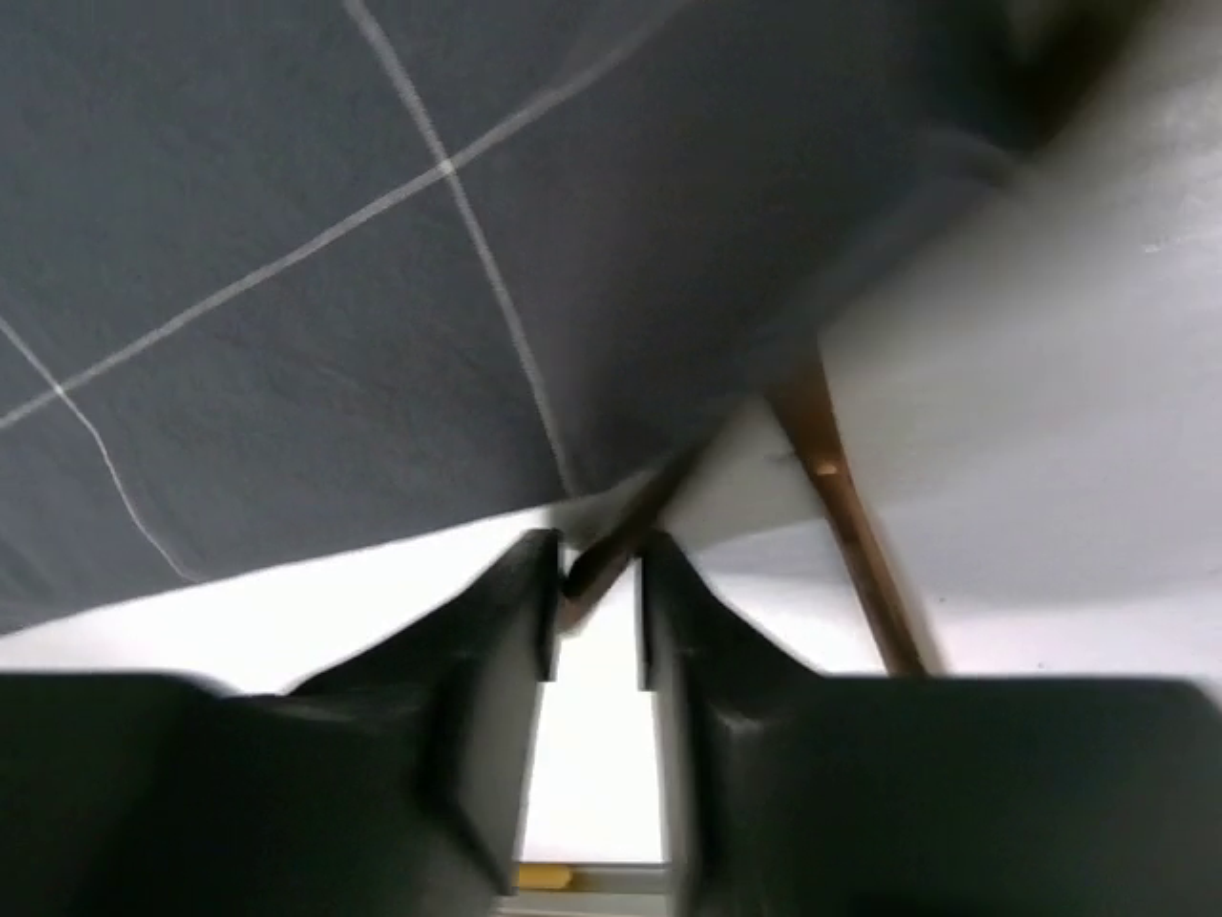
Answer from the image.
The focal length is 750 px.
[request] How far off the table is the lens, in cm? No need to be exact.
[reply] 10 cm
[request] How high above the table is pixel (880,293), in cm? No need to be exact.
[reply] 0 cm
